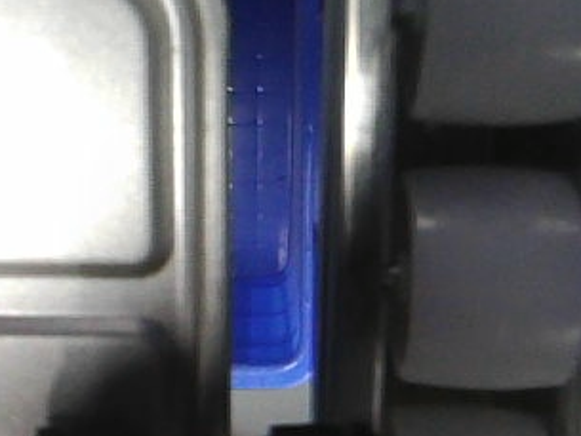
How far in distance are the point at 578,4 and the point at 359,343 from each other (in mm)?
51

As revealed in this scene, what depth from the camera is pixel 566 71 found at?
0.390 feet

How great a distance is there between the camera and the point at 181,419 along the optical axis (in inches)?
4.53

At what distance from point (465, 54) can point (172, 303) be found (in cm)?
4.7

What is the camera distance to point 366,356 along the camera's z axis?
5.16 inches

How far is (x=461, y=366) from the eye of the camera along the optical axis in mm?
126

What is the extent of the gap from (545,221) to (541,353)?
0.017 meters

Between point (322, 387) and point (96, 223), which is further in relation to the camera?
point (322, 387)

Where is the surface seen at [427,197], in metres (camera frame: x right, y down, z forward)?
(0.018, -0.003, 0.125)

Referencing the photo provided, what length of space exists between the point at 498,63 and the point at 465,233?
21 millimetres

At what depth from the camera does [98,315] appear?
11.1cm

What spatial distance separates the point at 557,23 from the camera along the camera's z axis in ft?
0.382

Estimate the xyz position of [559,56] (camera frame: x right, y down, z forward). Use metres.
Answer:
(0.032, -0.019, 0.118)

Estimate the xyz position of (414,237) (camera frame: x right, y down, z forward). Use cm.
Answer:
(1.6, 0.2, 12.3)

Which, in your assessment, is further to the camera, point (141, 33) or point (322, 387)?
point (322, 387)

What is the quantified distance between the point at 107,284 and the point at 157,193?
1.3cm

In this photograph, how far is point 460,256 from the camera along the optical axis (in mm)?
123

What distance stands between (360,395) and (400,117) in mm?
39

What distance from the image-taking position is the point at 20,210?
0.107m

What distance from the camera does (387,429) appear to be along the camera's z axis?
0.137 meters
